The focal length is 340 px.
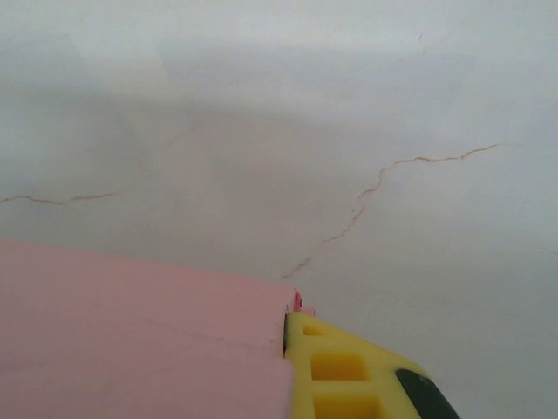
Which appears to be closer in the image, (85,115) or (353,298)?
(353,298)

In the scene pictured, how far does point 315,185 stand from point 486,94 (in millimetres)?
131

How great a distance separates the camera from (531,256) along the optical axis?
0.176 metres

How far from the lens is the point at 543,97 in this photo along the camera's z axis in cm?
21.8

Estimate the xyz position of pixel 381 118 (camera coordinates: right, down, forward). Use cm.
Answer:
(6.7, -5.9, 22.0)

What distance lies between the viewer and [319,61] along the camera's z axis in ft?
0.802

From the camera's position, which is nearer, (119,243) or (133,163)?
(119,243)

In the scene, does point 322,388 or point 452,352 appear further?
point 452,352

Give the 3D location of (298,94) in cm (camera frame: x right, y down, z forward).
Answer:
(1.4, -7.8, 23.2)

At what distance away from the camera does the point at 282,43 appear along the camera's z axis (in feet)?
0.837

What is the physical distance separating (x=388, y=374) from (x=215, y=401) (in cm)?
3.1

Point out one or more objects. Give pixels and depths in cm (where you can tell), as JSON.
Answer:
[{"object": "paper box", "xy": [132, 340]}, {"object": "desk", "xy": [279, 121], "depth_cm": 22.4}]

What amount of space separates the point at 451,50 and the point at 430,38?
18 mm

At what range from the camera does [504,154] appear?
202mm

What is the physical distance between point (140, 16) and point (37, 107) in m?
0.111

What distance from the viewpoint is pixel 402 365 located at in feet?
0.215

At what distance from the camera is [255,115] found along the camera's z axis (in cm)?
22.7

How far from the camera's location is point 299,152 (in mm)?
213
